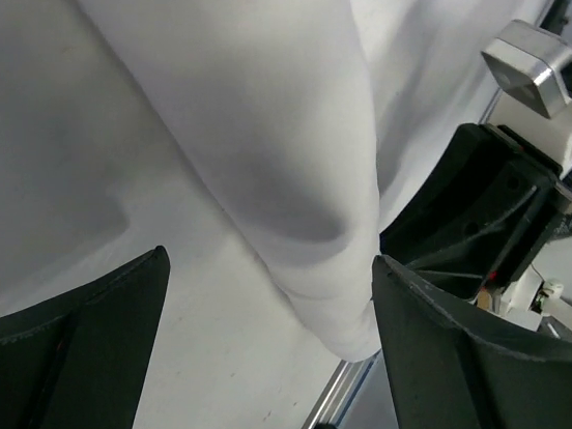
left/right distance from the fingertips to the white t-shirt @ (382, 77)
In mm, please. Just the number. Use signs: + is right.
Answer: 68
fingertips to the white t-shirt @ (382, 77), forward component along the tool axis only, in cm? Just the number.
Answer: 15.9
